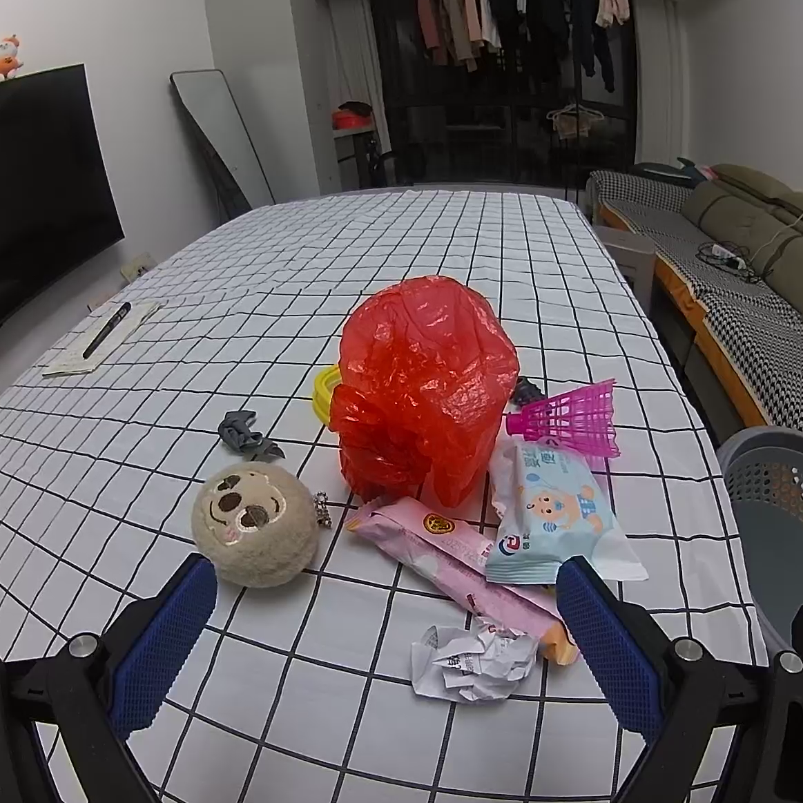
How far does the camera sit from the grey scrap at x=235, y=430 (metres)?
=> 0.288
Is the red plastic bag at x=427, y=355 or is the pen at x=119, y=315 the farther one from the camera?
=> pen
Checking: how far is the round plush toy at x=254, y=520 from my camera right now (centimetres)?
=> 19.1
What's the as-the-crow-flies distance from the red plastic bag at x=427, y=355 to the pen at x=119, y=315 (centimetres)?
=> 55.2
